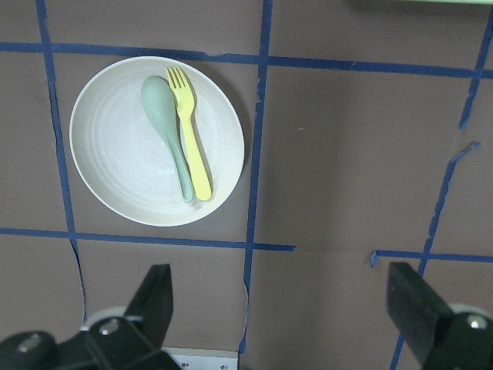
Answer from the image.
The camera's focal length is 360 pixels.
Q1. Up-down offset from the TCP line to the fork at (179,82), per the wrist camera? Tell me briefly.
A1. Target offset 9.8 cm up.

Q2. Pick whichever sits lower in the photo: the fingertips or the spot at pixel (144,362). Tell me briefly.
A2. The spot at pixel (144,362) is lower in the photo.

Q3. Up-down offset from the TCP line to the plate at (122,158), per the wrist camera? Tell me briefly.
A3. Target offset 1.1 cm up.

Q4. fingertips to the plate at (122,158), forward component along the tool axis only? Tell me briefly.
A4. 28.4 cm ahead.

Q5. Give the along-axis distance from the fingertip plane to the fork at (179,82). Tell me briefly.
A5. That'd be 26.3 cm.

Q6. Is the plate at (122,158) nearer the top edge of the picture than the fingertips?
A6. Yes.

